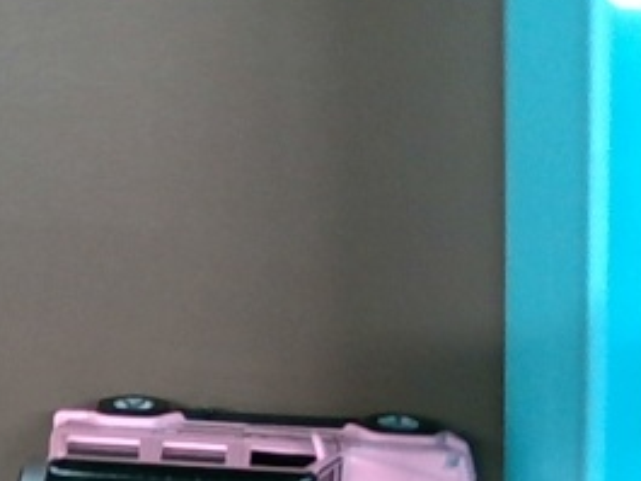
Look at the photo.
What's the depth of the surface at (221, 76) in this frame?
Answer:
0.253 m
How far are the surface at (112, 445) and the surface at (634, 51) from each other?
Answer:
0.171 m
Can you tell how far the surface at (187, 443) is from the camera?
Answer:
0.229 m
